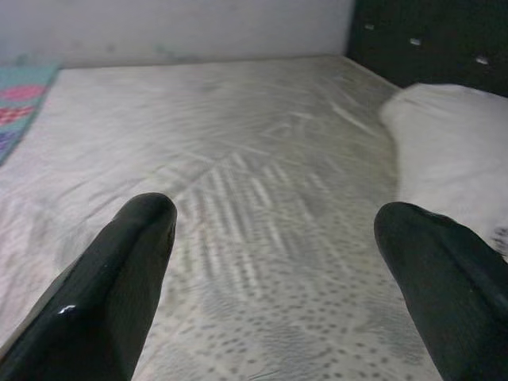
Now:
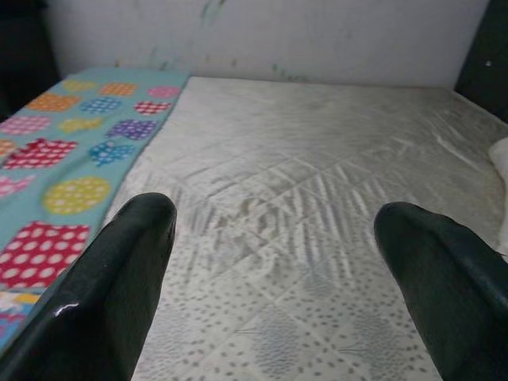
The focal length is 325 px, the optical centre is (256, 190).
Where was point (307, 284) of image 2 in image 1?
[208, 306]
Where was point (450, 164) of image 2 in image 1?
[347, 133]
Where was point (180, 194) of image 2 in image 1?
[47, 224]
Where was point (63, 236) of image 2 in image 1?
out of view
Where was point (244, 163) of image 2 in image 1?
[129, 168]
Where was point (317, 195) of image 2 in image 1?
[214, 192]
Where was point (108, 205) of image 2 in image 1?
out of view
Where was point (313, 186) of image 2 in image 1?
[209, 183]
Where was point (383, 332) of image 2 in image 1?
[294, 341]
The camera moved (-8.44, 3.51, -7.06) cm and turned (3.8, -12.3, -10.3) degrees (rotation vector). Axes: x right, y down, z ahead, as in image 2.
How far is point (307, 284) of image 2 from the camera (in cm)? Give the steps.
In image 1: (208, 306)
Lens distortion: small
With the camera's turn undone = (208, 306) rotated by (-3.8, 12.3, 10.3) degrees = (255, 324)
Shift in x = 255 - 307 = -52 px
Pixels from centre = 255 - 256 = -1 px
Depth = (focal length · move right - pixels from centre · move ahead) / shift = (325 · (-8.44) - (-1) · (-7.06)) / (-52) = (-2743 - 7.06) / (-52) = -2750.06 / (-52) = 52.9 cm
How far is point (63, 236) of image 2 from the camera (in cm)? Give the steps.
In image 1: out of view, so can't triangulate
Depth by eye ≈ 57.8 cm
